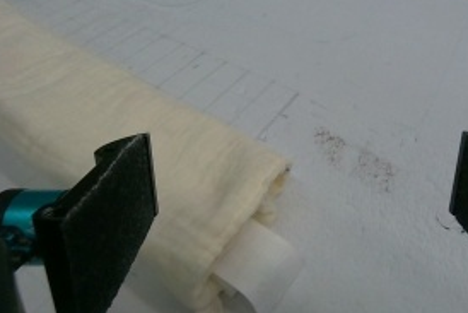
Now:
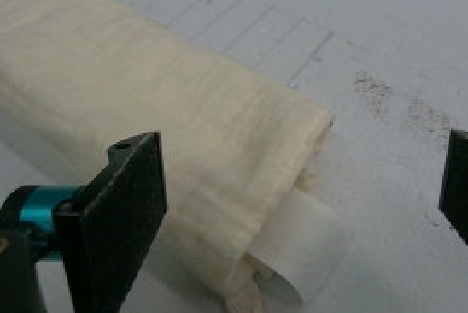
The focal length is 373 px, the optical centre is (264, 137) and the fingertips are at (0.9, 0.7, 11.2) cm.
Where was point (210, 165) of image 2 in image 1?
[186, 201]
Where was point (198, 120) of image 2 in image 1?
[179, 166]
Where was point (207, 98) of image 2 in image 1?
[187, 148]
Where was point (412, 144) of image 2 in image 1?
[359, 187]
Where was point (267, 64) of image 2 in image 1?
[241, 120]
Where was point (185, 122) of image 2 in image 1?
[168, 167]
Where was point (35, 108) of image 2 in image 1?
[47, 156]
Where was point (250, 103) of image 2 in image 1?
[222, 152]
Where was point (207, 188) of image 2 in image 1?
[182, 219]
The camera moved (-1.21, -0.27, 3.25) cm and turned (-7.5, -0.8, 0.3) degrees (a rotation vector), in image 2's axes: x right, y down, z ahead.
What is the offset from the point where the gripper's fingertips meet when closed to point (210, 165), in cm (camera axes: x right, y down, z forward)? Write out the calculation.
In image 1: (186, 201)
Lens distortion: small, but the point shifts too little to triangulate reliably
Estimated depth ≈ 11.8 cm
Right of the camera = (x − centre x) × depth ÷ focal length = (210 − 264) × 11.8 ÷ 373 = -1.7 cm
Down from the camera = (y − centre y) × depth ÷ focal length = (165 − 137) × 11.8 ÷ 373 = 0.9 cm
From the fingertips = (right, down, depth) − fingertips = (-1.7, 0.9, 11.8) − (0.9, 0.7, 11.2) = (-2.6, 0.2, 0.6) cm
Would closing now pinch that exact spot? maybe
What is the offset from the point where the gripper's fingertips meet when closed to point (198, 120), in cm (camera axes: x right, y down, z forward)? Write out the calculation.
In image 1: (179, 166)
Lens distortion: small, but the point shifts too little to triangulate reliably
Estimated depth ≈ 13.3 cm
Right of the camera = (x − centre x) × depth ÷ focal length = (198 − 264) × 13.3 ÷ 373 = -2.4 cm
Down from the camera = (y − centre y) × depth ÷ focal length = (120 − 137) × 13.3 ÷ 373 = -0.6 cm
From the fingertips = (right, down, depth) − fingertips = (-2.4, -0.6, 13.3) − (0.9, 0.7, 11.2) = (-3.3, -1.3, 2.1) cm
Would closing now pinch that exact spot? no
